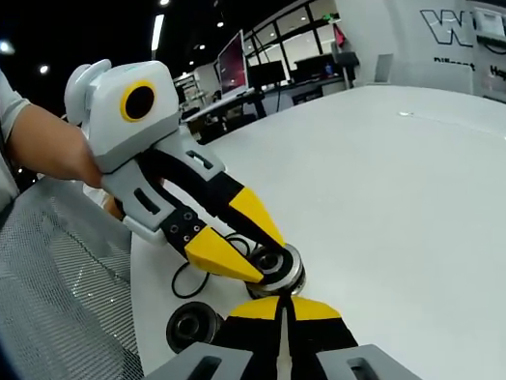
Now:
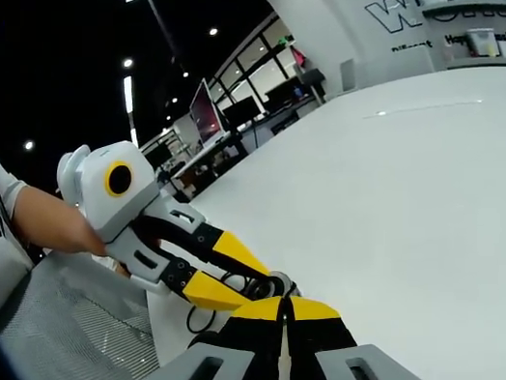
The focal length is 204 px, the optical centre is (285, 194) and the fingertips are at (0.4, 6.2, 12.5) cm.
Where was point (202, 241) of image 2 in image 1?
[218, 192]
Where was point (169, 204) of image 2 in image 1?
[186, 143]
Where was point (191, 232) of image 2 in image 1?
[207, 180]
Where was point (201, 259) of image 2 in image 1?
[209, 212]
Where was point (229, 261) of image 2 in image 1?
[244, 222]
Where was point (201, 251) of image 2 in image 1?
[213, 204]
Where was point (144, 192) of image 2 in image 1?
[162, 124]
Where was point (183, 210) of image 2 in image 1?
[202, 153]
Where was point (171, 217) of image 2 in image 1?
[186, 157]
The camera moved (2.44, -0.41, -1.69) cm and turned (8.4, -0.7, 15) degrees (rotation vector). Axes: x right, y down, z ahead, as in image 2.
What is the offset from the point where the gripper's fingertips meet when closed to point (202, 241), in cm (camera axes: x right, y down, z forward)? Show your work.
Match in image 1: (218, 192)
Lens distortion: too large to triangulate
Depth ≈ 14.5 cm
Right of the camera ≈ -6.4 cm
Down from the camera ≈ 3.6 cm
From the fingertips = (right, down, depth) - fingertips = (-6.4, 3.6, 14.5) - (0.4, 6.2, 12.5) = (-6.8, -2.6, 2.0) cm
Is that point where the fingertips would close? no
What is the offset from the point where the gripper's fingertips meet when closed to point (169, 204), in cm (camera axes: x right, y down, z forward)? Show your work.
Match in image 1: (186, 143)
Lens distortion: too large to triangulate
Depth ≈ 15.9 cm
Right of the camera ≈ -10.2 cm
Down from the camera ≈ 0.8 cm
From the fingertips = (right, down, depth) - fingertips = (-10.2, 0.8, 15.9) - (0.4, 6.2, 12.5) = (-10.6, -5.4, 3.4) cm
Is that point where the fingertips would close? no
